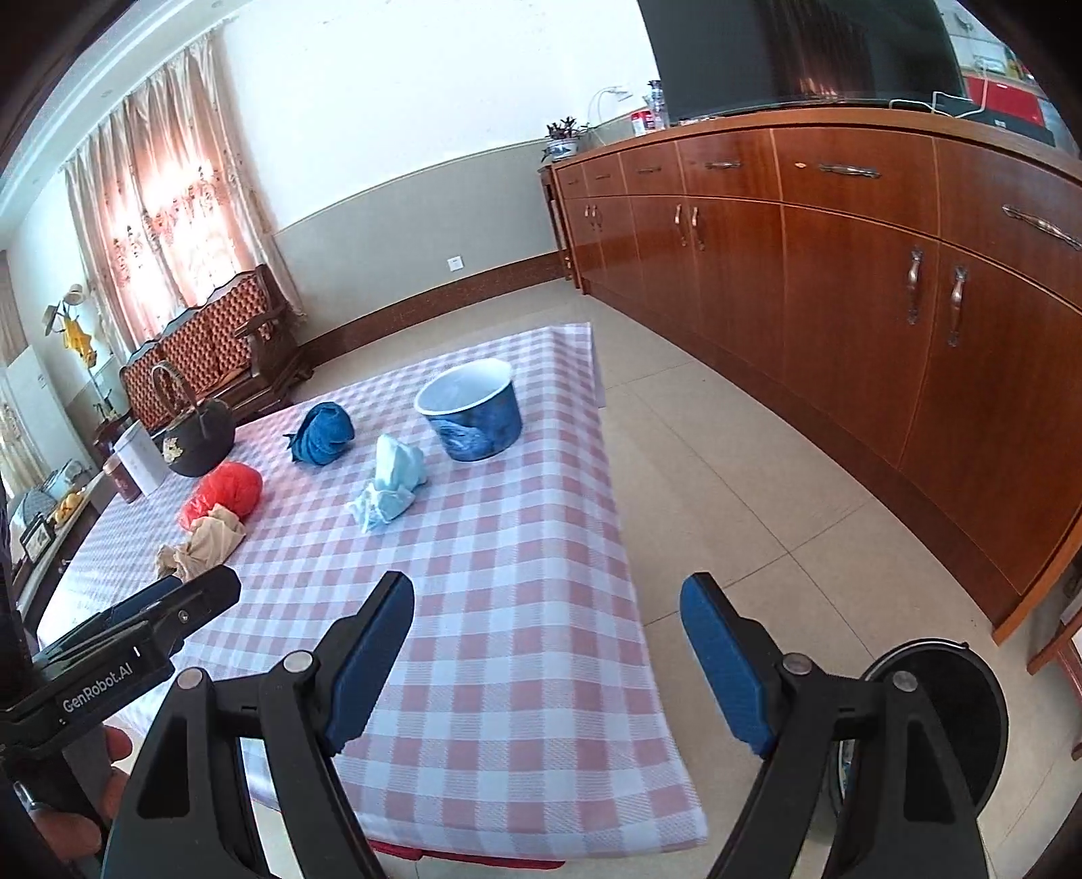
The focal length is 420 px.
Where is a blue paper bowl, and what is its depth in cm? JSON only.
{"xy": [471, 407], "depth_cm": 28.5}
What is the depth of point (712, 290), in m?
1.037
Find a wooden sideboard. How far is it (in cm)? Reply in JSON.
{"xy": [858, 279], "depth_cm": 54.0}
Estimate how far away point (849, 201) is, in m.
0.467
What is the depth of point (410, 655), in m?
0.196
